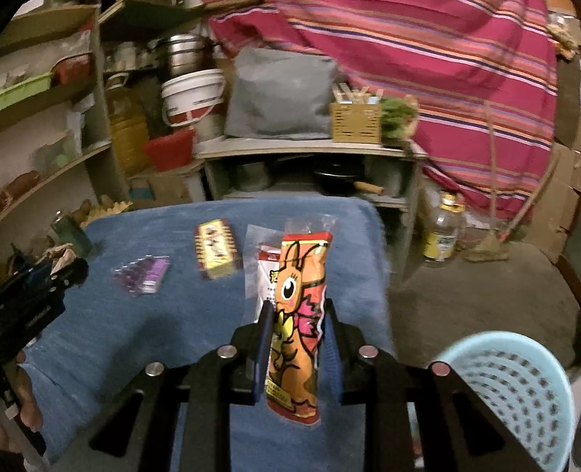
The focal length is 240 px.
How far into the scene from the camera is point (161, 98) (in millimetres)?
942

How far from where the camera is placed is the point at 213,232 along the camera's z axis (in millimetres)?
385

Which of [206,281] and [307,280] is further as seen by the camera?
[206,281]

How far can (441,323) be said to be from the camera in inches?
29.33

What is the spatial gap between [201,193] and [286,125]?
15.47 inches

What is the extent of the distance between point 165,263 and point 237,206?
0.189m

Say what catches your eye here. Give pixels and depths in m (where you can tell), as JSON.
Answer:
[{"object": "pale blue basket", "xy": [519, 394]}, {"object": "orange snack wrapper", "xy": [297, 322], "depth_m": 0.103}]

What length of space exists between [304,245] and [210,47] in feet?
3.869

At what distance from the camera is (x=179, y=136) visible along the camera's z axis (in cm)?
78.2

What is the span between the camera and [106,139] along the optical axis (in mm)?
686

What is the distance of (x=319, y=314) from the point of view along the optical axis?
3.95 inches

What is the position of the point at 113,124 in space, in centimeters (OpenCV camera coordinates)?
(-74.0, -46.7, 73.0)

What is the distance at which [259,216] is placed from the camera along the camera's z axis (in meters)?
0.440

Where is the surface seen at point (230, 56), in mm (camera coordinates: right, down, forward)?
(-300, -890, 933)

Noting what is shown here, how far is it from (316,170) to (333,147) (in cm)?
13.4

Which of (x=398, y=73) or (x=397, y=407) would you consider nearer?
(x=397, y=407)

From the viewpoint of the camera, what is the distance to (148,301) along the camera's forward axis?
297mm

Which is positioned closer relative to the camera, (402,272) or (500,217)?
(402,272)
